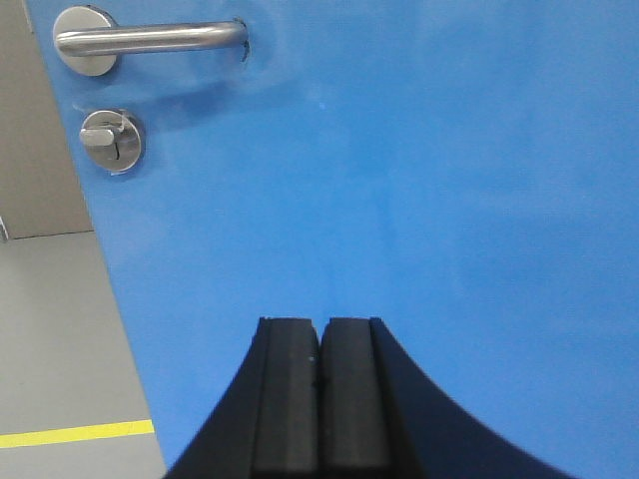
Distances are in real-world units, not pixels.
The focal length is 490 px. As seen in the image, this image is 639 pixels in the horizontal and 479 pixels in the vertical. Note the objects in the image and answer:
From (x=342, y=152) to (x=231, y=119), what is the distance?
99 millimetres

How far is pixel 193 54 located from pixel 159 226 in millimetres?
159

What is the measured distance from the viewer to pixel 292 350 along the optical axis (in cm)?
9.8

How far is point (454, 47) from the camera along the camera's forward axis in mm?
391

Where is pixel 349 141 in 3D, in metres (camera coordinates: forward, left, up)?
(0.421, -0.027, 0.070)

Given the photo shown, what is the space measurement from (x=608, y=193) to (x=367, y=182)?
210 millimetres

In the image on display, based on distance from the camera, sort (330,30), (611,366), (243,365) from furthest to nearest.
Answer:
(611,366) > (330,30) > (243,365)

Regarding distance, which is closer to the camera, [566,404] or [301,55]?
[301,55]

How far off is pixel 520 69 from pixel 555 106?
0.044m

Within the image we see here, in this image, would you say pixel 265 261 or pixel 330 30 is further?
pixel 265 261

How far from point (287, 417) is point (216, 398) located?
0.495 meters

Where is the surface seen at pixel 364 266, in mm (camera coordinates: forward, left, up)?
(468, -45, -43)

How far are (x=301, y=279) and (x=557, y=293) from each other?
0.245 meters

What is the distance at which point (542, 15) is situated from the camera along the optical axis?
1.246 ft

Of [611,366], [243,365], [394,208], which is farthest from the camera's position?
[611,366]

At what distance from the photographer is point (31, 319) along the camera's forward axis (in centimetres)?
217.0

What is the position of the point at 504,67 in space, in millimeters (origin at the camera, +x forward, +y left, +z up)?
(395, -149, 124)

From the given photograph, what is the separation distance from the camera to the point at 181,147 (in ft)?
1.408

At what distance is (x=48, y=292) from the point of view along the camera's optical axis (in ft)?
7.889

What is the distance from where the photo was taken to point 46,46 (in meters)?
0.399

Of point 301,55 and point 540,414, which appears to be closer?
point 301,55

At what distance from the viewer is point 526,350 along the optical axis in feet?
1.629

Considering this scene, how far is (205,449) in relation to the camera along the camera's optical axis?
2.90 inches
